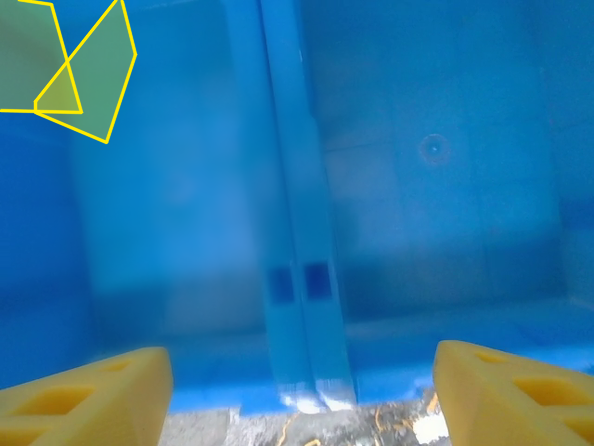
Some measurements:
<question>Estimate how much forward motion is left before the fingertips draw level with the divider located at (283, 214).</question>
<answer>2.6 centimeters</answer>
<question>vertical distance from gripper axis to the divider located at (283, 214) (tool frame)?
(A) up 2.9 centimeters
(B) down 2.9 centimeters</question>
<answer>A</answer>
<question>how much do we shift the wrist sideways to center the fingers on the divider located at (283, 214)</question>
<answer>Left 0.5 centimeters</answer>
